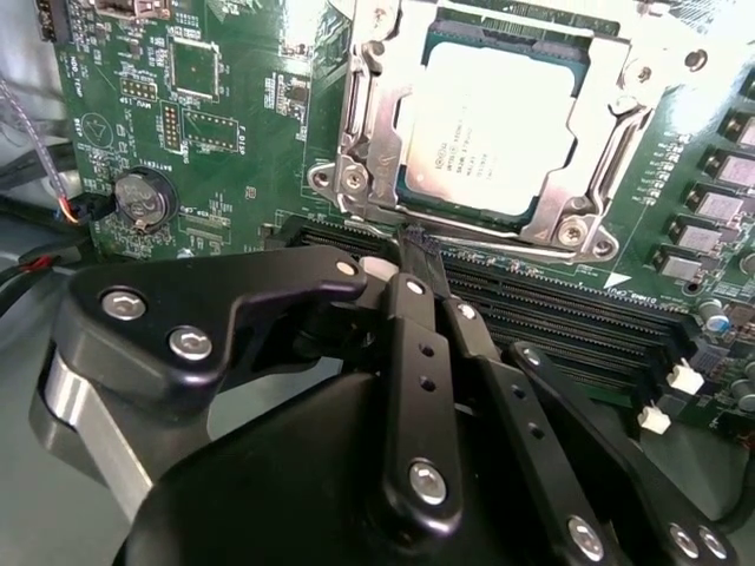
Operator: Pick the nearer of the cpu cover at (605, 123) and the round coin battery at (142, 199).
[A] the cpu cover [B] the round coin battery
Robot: A
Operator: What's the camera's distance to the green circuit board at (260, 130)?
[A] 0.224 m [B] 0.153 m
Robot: B
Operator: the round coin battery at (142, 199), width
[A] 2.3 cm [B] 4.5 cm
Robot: A
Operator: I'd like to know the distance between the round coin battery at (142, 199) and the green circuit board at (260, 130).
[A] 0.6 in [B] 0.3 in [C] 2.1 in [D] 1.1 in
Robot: C
